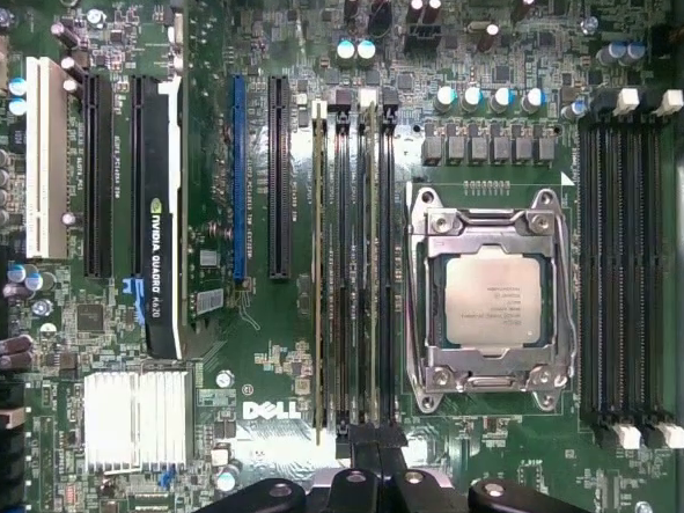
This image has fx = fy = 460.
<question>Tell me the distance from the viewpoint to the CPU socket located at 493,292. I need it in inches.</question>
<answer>8.0 in</answer>
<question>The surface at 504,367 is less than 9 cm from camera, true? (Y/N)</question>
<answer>N</answer>
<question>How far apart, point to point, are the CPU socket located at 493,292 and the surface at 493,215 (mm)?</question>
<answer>35 mm</answer>
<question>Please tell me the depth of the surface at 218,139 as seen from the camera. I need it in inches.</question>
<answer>6.9 in</answer>
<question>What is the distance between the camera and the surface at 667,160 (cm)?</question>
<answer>21.4 cm</answer>
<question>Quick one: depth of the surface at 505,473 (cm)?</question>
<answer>20.8 cm</answer>
